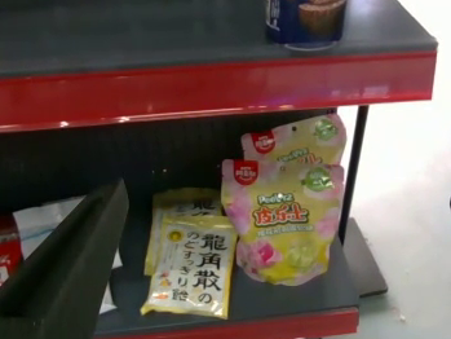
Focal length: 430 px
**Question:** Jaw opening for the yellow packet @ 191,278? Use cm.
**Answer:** 11.7 cm

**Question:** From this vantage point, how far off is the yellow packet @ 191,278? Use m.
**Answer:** 0.682 m

